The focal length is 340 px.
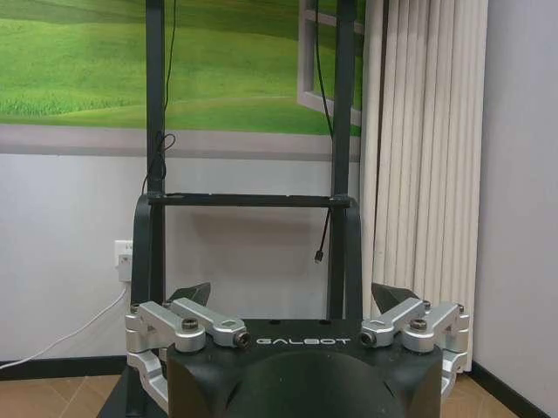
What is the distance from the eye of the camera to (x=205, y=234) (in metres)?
1.078

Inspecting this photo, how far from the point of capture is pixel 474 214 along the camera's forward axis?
1.045 meters

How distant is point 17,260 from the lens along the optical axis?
1009 millimetres

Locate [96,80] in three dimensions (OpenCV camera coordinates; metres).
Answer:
(-0.523, -0.384, 0.989)

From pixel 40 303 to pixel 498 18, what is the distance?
1615 mm

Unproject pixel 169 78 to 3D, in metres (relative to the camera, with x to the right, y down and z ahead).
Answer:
(-0.317, -0.398, 1.016)

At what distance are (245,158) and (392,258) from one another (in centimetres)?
54.2

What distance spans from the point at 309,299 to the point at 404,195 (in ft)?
1.490

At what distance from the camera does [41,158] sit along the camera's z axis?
98.9cm

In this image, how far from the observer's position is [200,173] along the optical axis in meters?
1.060

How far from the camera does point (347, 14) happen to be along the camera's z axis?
0.931 m

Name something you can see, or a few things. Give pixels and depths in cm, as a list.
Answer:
- black TV stand (254,200): 79.6 cm

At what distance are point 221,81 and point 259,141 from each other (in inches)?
8.44

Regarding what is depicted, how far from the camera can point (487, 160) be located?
1045mm

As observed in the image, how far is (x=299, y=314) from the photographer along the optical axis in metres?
1.117
